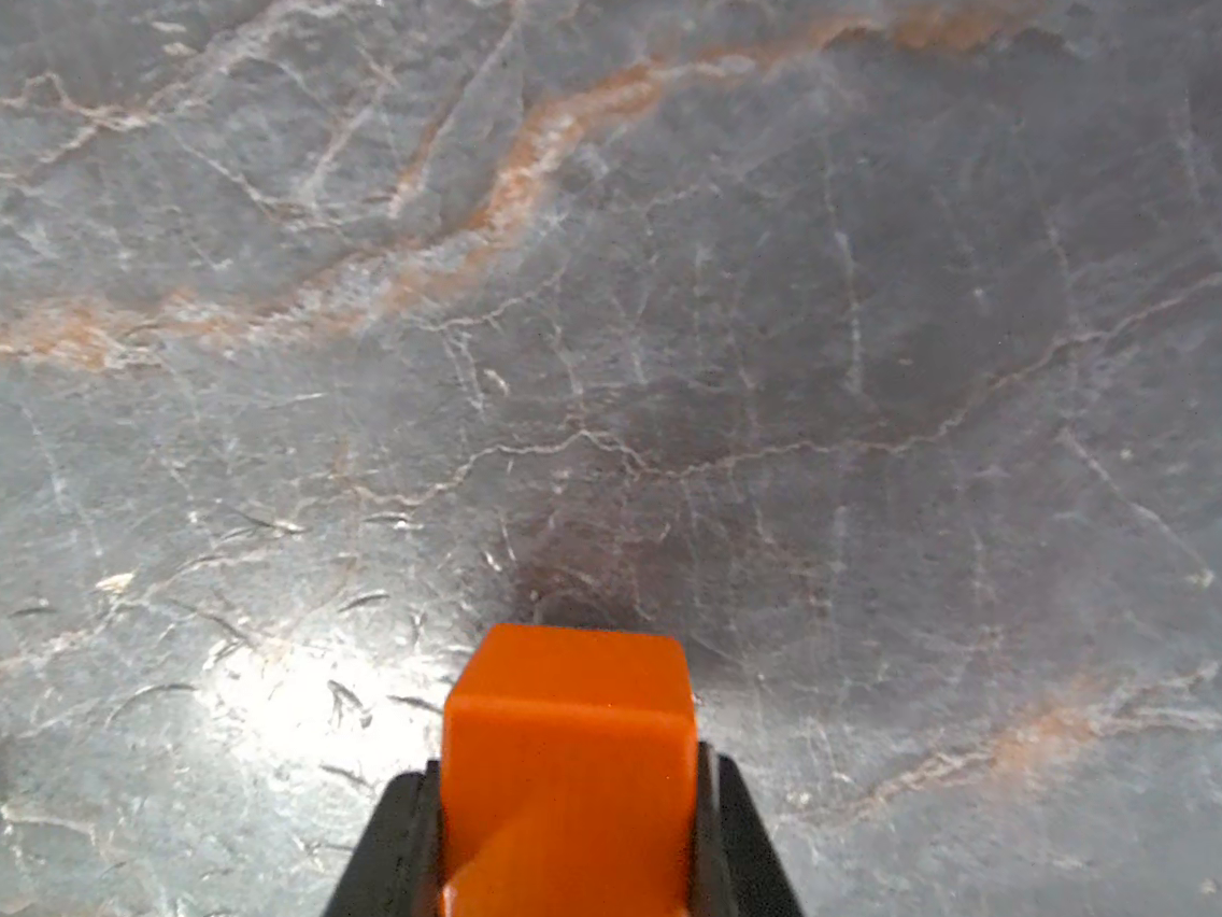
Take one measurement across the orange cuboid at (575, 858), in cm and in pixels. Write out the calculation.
Actual size: about 2.8 cm
Edges: (443, 855), (690, 861)
Apparent size = sqrt((690 - 443)^2 + (861 - 855)^2) = 247 px
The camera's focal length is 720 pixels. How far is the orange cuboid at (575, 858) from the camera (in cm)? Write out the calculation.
Depth = focal length * actual size / apparent size = 720 * 2.8 / 247 = 8.2 cm
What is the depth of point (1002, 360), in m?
0.106
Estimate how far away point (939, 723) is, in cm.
11.6
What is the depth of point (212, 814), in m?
0.130
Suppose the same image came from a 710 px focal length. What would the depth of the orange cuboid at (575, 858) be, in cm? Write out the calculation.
Depth = focal length * actual size / apparent size = 710 * 2.8 / 247 = 8.0 cm
